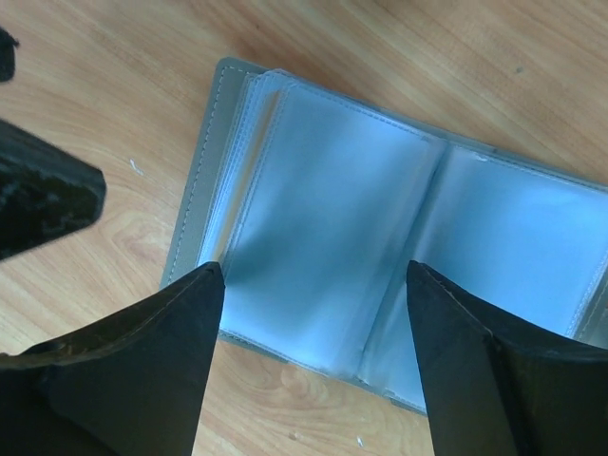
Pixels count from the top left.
Pixel [181, 374] has a depth from the camera of 10.8 cm.
Pixel [472, 207] sits deeper in the scene than pixel [70, 393], by 8.2 cm.
Judging by eye, pixel [115, 134] is 15.6 cm from the camera.
The z-distance from the camera to pixel [347, 255] is 14.9 cm.
In this image, the depth of pixel [63, 276] is roughly 16.8 cm.
Looking through the camera, pixel [579, 238] is about 14.1 cm away.
Pixel [115, 134] and pixel [63, 276] are 6.3 cm apart.
